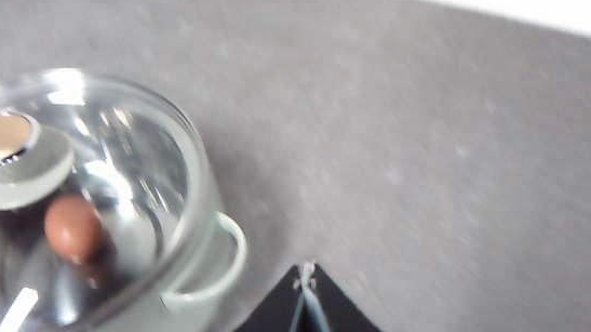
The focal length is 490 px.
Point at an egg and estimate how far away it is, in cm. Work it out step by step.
Position in the image: (75, 233)
Edge pixels: (50, 204), (97, 251)
Span in the image = sqrt((97 - 50)**2 + (251 - 204)**2) = 66 px
Real span ~ 5.2 cm
Distance from the camera = focal length * real span / span in the image = 490 * 5.2 / 66 = 38.6 cm
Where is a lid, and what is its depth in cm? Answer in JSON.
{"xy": [122, 151], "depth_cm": 43.1}
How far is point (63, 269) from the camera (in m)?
0.422
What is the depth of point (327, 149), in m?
0.546
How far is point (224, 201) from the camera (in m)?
0.502
